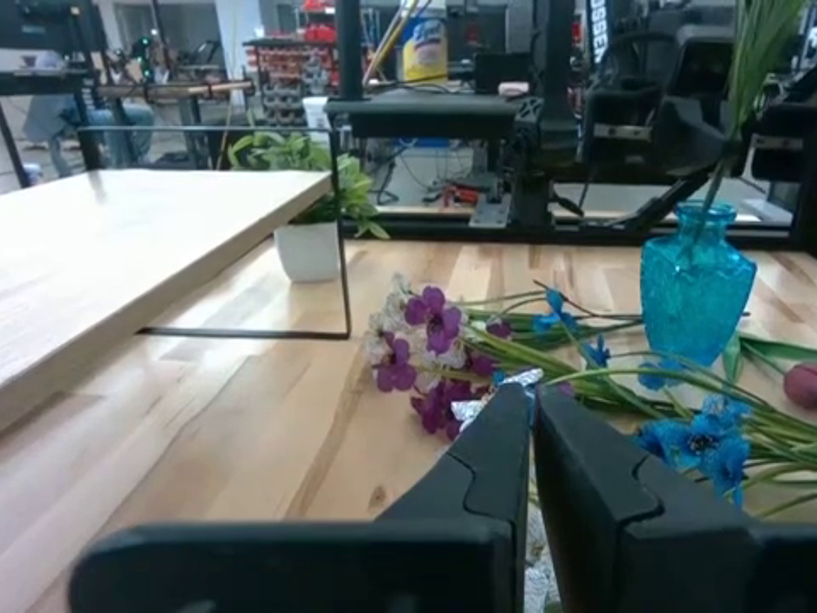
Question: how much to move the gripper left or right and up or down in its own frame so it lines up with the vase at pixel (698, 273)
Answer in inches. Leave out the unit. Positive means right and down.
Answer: 6.0, 2.3

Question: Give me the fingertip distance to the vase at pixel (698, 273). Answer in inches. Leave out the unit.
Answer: 13.6

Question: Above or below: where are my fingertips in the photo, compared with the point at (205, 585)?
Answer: above

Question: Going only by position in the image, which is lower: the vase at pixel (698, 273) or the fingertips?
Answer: the fingertips

